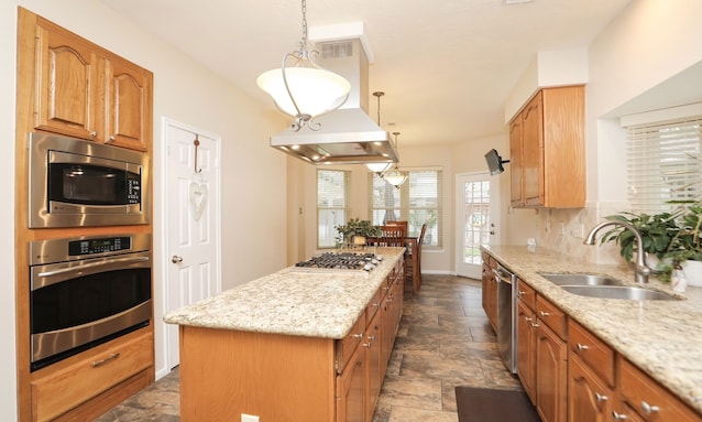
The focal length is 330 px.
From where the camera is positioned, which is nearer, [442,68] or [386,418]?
[386,418]

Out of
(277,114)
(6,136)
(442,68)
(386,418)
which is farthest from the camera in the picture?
(277,114)

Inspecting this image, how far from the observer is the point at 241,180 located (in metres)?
3.67

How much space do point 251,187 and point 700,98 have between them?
12.5 feet

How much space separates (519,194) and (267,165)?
2.96 m

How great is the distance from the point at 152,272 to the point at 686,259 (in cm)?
339

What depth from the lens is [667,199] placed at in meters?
2.18

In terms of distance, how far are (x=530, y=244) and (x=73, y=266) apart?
4.07 m

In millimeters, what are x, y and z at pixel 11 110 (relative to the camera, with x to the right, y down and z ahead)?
(-1718, -507, 1658)

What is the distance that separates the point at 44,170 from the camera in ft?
5.83

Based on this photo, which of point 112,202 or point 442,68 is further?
point 442,68

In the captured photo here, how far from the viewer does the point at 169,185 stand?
2662 millimetres

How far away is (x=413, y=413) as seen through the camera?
2.10m

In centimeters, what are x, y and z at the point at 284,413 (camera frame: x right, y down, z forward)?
(-25, 77, 124)

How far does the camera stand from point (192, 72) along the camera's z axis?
9.55ft

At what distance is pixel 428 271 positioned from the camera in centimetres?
694

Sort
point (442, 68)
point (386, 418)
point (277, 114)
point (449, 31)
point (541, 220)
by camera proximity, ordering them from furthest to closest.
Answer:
point (277, 114) > point (541, 220) > point (442, 68) > point (449, 31) > point (386, 418)

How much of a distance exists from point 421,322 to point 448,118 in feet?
9.53

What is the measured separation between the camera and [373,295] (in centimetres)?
182

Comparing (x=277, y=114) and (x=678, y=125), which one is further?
(x=277, y=114)

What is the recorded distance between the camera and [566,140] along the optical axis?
2.69 m

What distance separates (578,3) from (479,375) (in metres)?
2.73

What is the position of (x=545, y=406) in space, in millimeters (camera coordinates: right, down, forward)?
(1077, 1080, 1821)
